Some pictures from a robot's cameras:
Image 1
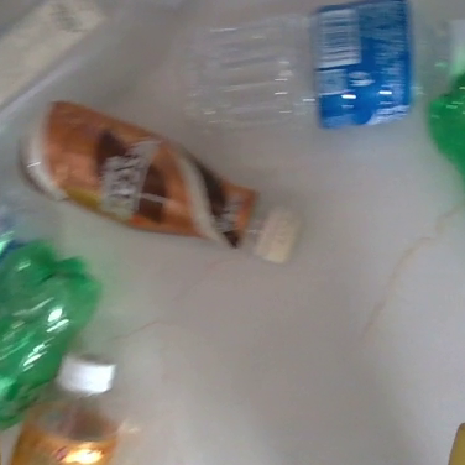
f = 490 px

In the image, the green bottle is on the left.
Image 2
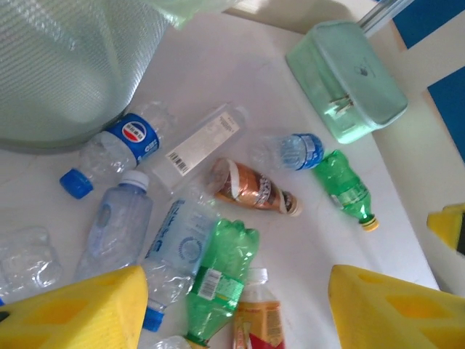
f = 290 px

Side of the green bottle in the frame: right.
